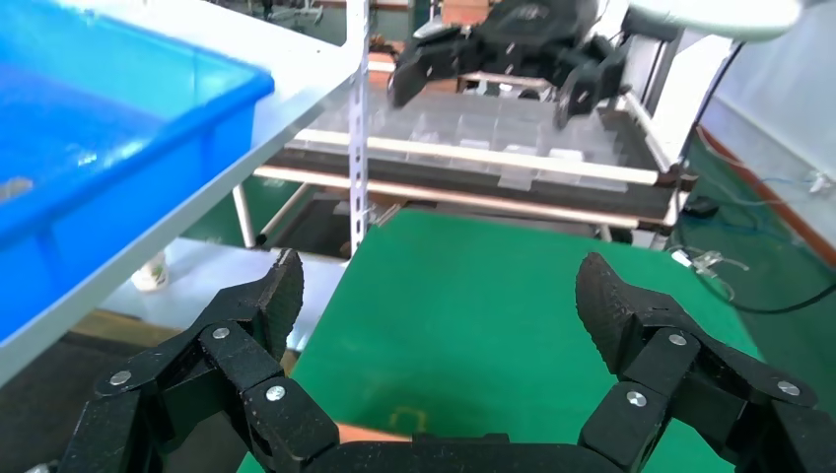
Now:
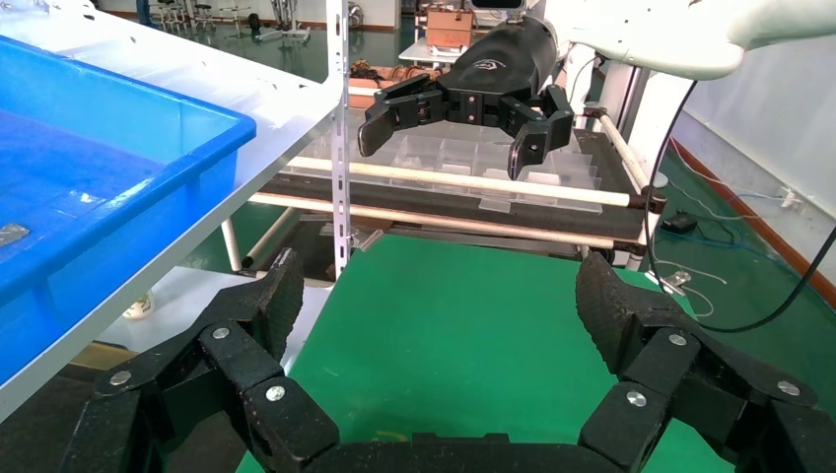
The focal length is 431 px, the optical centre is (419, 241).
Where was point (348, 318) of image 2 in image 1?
[365, 293]
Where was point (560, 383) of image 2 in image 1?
[585, 364]
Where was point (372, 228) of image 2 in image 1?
[388, 203]
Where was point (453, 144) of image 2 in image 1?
[472, 119]
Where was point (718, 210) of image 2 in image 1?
[741, 195]
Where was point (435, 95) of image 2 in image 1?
[469, 45]
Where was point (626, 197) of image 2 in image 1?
[653, 174]
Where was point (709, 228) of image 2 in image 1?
[731, 213]
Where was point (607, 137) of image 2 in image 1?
[631, 114]
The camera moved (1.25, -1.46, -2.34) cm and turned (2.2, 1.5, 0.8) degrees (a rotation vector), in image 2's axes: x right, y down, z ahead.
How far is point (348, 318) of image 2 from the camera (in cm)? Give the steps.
In image 1: (365, 293)
Lens distortion: small
Without the rotation = (365, 293) rotated by (-2.2, -1.5, -0.8) degrees = (354, 311)
Shift in y = 311 − 318 = -7 px, too small to triangulate
Estimated depth ≈ 63.8 cm
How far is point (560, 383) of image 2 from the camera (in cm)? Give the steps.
In image 1: (585, 364)
Lens distortion: small
Without the rotation = (585, 364) rotated by (-2.2, -1.5, -0.8) degrees = (576, 379)
Shift in x = 576 − 560 = 16 px
Pixels from centre = 576 − 419 = 157 px
Depth = (focal length × move right − pixels from centre × move ahead) ÷ shift = (431 × 1.25 − 157 × (-2.34)) ÷ 16 = (538.75 − (-367.38)) ÷ 16 = 906.13 ÷ 16 = 56.6 cm
